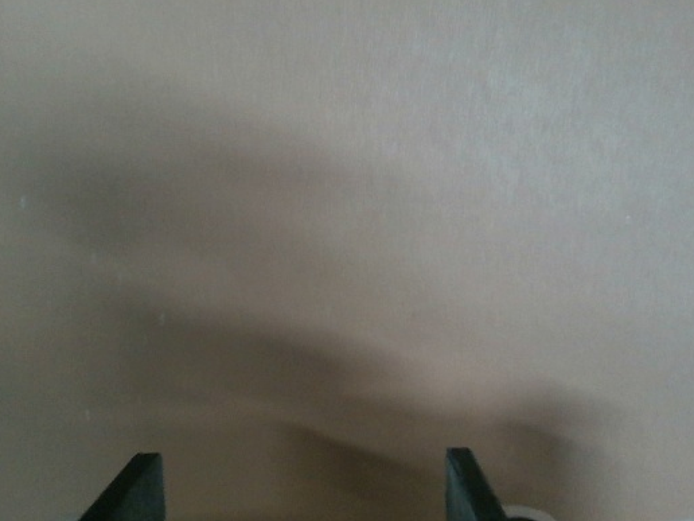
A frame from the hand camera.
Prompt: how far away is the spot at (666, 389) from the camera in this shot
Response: ~21.0 centimetres

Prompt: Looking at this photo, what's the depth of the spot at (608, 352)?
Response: ~20.5 centimetres

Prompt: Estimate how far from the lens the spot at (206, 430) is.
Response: ~20.8 centimetres

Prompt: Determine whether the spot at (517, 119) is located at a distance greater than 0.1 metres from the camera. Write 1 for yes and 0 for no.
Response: 1

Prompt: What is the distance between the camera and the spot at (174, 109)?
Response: ~17.8 centimetres

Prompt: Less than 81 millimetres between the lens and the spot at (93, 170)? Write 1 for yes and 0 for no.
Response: 0

